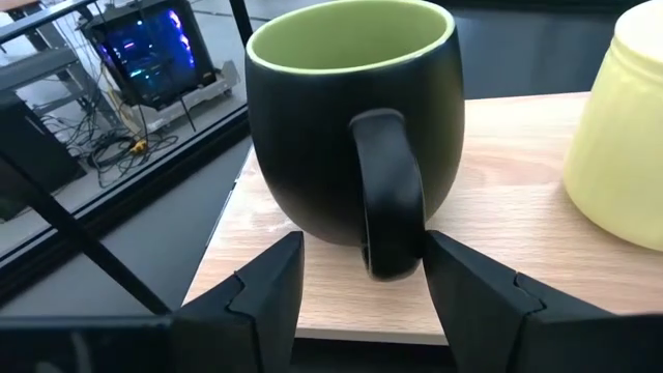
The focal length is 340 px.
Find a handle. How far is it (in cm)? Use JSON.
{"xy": [395, 216], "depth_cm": 9.7}
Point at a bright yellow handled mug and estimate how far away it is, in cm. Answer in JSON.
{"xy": [613, 167], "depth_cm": 15.5}
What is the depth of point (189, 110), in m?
2.293
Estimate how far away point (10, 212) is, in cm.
175.5
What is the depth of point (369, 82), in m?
0.115
